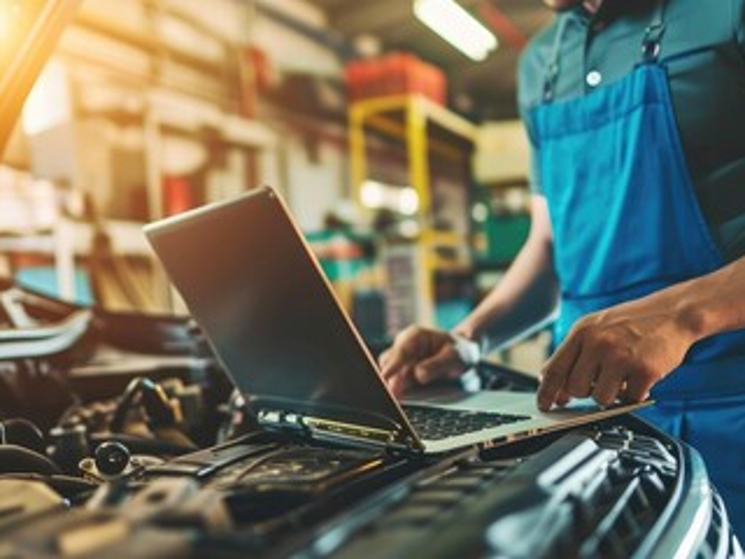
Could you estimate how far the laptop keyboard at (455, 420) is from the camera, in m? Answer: Approximately 1.054 meters.
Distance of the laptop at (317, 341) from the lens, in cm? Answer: Approximately 92.5 centimeters.
